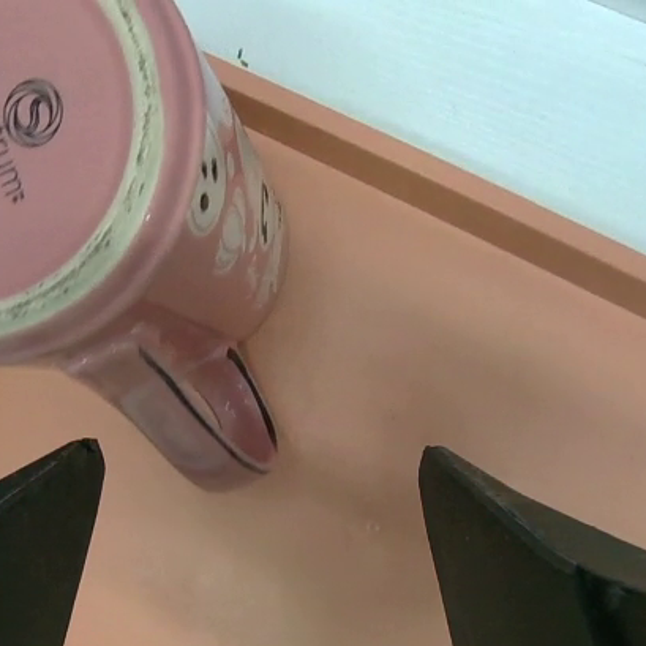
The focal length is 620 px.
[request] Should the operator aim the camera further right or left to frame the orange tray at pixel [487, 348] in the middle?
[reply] right
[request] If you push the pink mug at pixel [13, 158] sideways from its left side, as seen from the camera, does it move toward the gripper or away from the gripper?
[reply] toward the gripper
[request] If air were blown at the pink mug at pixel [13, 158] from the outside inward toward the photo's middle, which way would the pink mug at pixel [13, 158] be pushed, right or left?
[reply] right
